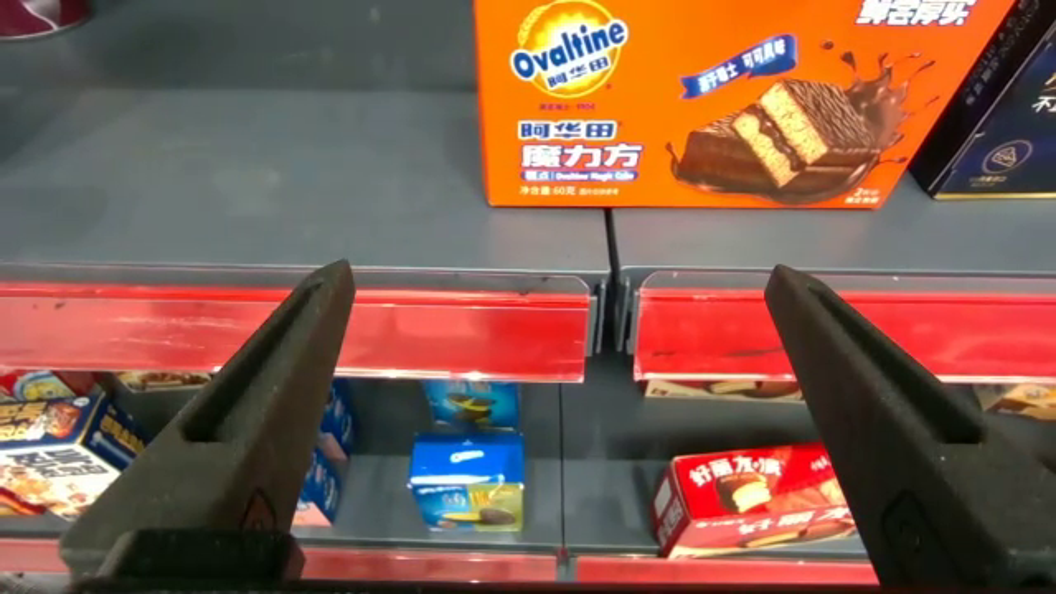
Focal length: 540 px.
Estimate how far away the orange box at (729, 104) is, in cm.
19.8
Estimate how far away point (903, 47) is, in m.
0.18
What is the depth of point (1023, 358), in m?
0.22
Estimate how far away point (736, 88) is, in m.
0.19
